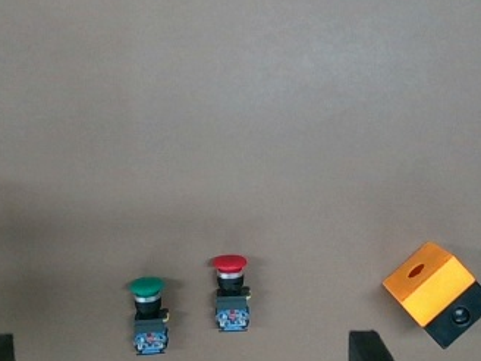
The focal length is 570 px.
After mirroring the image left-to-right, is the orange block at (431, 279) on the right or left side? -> Left.
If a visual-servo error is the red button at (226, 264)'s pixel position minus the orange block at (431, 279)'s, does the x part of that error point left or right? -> Left.
